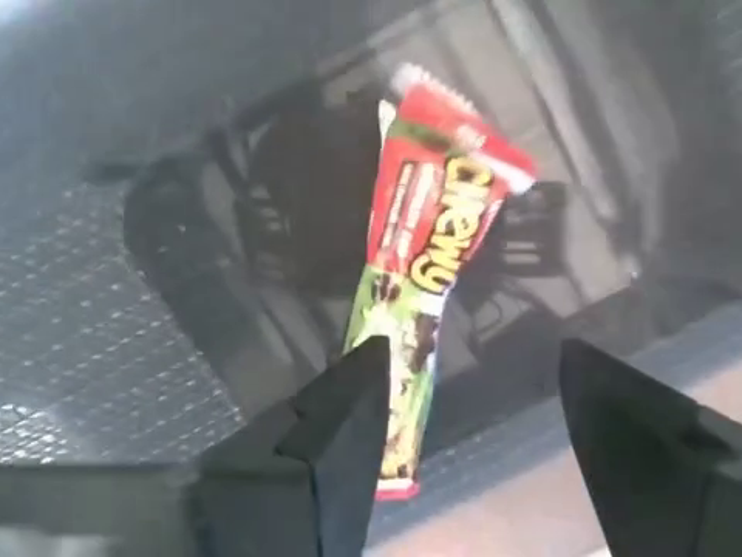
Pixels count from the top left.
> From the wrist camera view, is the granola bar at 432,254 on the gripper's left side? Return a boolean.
True
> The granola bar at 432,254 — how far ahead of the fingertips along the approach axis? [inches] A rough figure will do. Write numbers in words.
One inch
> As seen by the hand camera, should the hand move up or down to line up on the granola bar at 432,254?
Up
